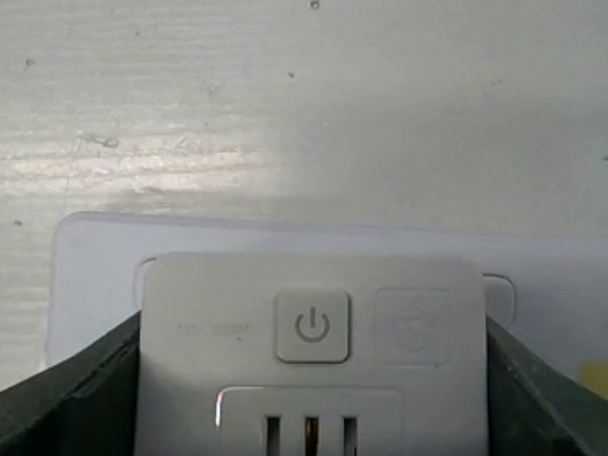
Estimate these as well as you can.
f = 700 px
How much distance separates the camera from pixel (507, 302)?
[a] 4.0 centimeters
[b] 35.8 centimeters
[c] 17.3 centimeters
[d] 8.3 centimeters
c
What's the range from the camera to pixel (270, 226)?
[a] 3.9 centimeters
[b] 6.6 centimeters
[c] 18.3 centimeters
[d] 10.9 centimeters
c
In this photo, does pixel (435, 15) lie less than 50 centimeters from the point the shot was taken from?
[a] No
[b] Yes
b
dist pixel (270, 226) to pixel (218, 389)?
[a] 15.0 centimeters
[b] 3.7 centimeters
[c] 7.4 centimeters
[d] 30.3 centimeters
c
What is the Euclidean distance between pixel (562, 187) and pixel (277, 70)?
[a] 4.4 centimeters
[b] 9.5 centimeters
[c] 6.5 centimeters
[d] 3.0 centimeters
b
